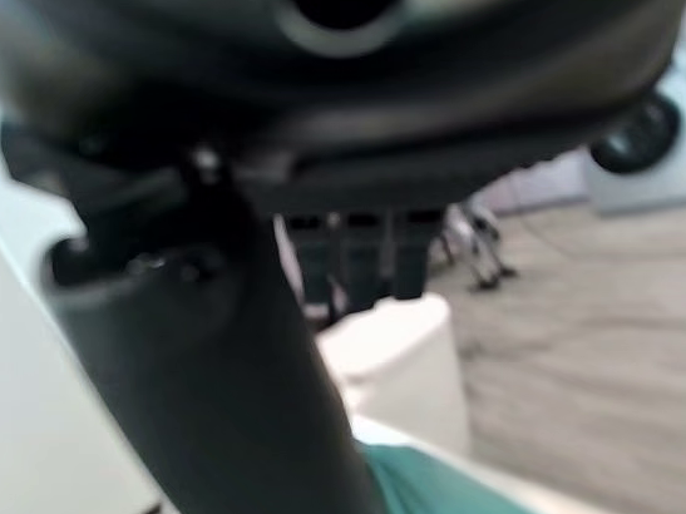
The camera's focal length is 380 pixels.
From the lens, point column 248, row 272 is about 6.2 centimetres away.
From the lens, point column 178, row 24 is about 4.2 centimetres away.
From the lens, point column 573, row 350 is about 104.0 centimetres away.
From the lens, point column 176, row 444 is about 6.3 centimetres away.
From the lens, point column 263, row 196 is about 6.4 centimetres away.
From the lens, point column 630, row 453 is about 71.7 centimetres away.
